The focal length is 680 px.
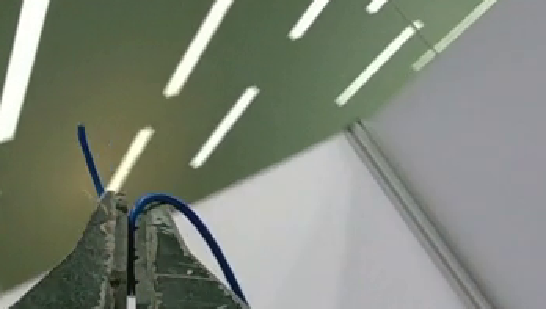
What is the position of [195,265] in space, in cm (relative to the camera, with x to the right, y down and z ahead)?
(-1.2, 1.7, 10.7)

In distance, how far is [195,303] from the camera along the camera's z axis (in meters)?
0.091

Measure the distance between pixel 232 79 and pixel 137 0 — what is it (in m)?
0.259

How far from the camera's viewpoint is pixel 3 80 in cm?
115.2

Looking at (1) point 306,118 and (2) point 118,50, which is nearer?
(2) point 118,50

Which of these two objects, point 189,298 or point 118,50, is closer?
point 189,298

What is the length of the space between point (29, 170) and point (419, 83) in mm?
657

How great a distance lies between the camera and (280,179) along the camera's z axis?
114.7 centimetres

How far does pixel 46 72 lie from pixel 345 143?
0.558 meters

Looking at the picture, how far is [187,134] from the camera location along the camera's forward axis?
1297 millimetres

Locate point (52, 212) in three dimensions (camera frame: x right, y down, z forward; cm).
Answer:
(-36.8, 9.8, 109.3)

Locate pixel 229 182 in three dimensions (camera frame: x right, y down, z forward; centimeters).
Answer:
(-8.6, 5.2, 129.2)

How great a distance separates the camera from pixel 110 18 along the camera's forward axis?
4.366 feet

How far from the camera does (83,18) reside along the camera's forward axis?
51.13 inches

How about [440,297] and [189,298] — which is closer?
[189,298]

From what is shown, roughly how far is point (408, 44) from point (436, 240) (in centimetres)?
66.1

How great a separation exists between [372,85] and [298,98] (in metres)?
0.214

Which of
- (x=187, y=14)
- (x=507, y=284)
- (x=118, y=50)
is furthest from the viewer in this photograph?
(x=187, y=14)

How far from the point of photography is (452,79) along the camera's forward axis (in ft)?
3.586

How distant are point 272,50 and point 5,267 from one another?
0.755m

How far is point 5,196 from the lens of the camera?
106.2cm

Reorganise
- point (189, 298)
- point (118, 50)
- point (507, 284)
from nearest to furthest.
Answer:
point (189, 298) → point (507, 284) → point (118, 50)

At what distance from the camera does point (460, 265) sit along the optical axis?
1204 millimetres
